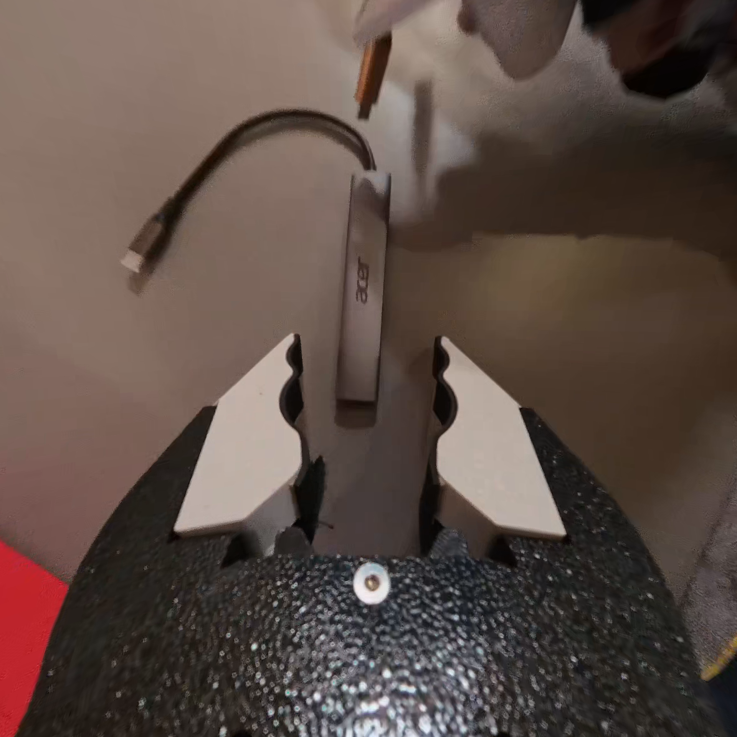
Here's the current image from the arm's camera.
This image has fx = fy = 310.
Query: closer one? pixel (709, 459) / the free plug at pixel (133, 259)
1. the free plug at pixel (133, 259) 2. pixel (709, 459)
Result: 2
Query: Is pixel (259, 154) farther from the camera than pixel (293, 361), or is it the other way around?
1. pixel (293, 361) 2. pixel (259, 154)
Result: 2
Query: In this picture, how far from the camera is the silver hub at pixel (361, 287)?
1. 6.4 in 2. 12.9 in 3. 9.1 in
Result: 1
